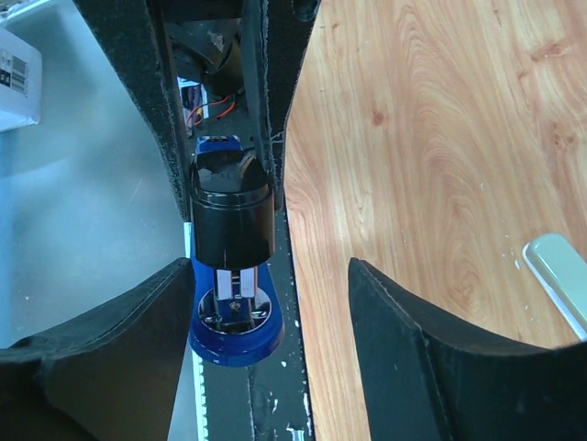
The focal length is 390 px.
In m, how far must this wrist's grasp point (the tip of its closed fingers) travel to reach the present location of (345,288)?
0.28

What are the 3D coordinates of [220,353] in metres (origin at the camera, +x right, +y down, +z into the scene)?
(-0.026, 0.047, 0.138)

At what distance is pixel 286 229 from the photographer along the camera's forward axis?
442mm

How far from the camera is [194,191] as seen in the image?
0.403ft

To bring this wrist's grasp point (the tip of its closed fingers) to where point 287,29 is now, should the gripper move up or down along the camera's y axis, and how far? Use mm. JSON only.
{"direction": "up", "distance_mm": 70}

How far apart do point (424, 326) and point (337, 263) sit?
0.34 meters

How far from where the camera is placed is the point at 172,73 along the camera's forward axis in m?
0.12

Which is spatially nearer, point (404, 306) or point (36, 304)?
point (404, 306)

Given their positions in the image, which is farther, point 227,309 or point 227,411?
point 227,411

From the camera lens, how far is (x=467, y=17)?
1.386ft

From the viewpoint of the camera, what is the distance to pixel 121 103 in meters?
0.55

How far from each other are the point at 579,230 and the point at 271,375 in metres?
0.32

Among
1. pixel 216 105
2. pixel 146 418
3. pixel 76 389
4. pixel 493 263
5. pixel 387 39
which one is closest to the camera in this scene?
pixel 76 389

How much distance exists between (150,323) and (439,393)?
0.07 meters

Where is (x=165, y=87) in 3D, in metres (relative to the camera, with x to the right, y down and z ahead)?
(-0.037, -0.039, 0.112)

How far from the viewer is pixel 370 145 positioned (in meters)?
0.43

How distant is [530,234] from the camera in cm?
37.1

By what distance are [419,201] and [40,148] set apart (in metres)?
0.55

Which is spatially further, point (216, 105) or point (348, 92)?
point (216, 105)

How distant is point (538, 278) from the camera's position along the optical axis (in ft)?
1.18

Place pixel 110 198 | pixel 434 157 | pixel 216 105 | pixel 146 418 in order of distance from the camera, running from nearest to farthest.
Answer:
pixel 146 418 → pixel 434 157 → pixel 216 105 → pixel 110 198

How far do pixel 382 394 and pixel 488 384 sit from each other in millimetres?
53

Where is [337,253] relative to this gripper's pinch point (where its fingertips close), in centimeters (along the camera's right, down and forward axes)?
(6.1, 1.7, 27.2)

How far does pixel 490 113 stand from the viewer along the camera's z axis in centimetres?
40.0

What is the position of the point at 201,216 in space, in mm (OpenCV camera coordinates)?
(-29, -1, 122)

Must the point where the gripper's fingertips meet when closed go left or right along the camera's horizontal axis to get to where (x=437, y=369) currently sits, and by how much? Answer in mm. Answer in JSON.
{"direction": "right", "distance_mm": 38}

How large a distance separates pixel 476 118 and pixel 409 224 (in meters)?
0.13
